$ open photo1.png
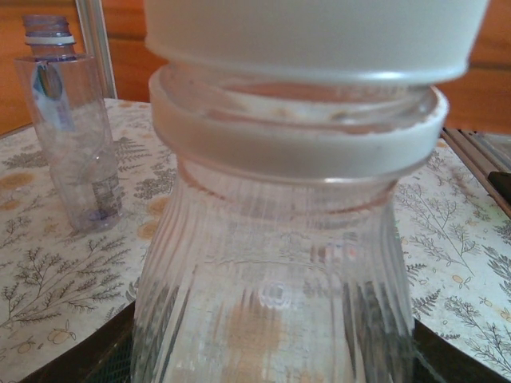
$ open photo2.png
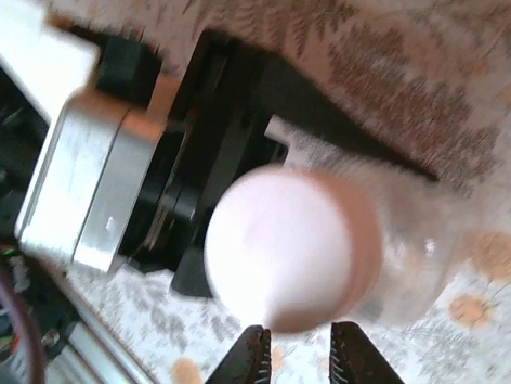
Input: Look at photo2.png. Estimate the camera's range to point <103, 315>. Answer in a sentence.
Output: Point <103, 315> lies at roughly 16 inches from the camera.
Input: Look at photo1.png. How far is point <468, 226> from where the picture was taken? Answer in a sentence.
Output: The image puts point <468, 226> at a depth of 13 inches.
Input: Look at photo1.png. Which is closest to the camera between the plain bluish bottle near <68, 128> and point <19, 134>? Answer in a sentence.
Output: Measured from the camera, the closer of the plain bluish bottle near <68, 128> and point <19, 134> is the plain bluish bottle near <68, 128>.
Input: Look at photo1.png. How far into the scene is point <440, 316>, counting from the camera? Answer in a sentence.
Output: The distance from the camera to point <440, 316> is 9 inches.
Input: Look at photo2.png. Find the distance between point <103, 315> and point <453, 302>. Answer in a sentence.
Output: The distance from point <103, 315> to point <453, 302> is 12 inches.
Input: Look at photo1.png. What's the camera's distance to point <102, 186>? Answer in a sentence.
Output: Seen from the camera, point <102, 186> lies at a depth of 11 inches.
